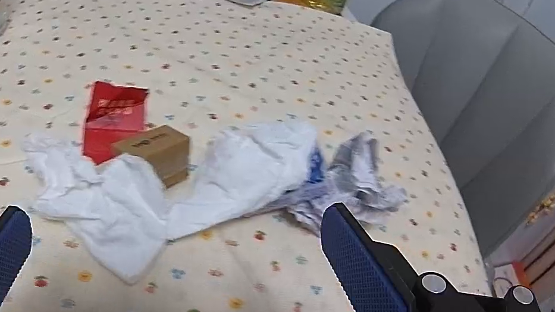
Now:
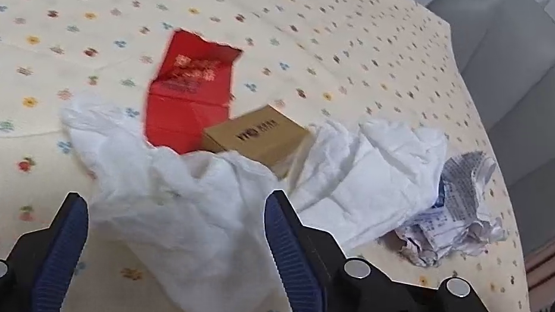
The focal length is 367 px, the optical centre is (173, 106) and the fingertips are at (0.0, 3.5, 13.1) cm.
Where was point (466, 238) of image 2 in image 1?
[362, 208]
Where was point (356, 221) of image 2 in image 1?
[233, 197]
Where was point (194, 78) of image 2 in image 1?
[117, 114]
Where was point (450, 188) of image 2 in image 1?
[343, 169]
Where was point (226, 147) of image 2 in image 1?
[122, 152]
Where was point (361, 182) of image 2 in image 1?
[235, 167]
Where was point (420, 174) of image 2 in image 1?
[289, 156]
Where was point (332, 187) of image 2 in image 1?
[216, 175]
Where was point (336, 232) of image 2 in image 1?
[218, 207]
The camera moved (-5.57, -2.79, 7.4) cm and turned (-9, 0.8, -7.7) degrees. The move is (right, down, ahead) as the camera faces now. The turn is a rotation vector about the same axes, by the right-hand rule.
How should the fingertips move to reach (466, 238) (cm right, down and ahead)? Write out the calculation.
Same point in image 1: (362, 208)
Lens distortion: too large to triangulate
Estimated depth ≈ 15.2 cm
Right of the camera ≈ 17.0 cm
Down from the camera ≈ 7.7 cm
Offset = (right, down, depth) − fingertips = (17.0, 7.7, 15.2) − (0.0, 3.5, 13.1) = (17.0, 4.2, 2.1) cm
If I closed now, would that point be between the fingertips? no
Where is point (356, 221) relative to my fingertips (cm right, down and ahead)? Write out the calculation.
Same point in image 1: (233, 197)
Lens distortion: too large to triangulate
Estimated depth ≈ 14.3 cm
Right of the camera ≈ 8.1 cm
Down from the camera ≈ 5.1 cm
Offset = (right, down, depth) − fingertips = (8.1, 5.1, 14.3) − (0.0, 3.5, 13.1) = (8.1, 1.6, 1.2) cm
If I closed now, would that point be between the fingertips? no
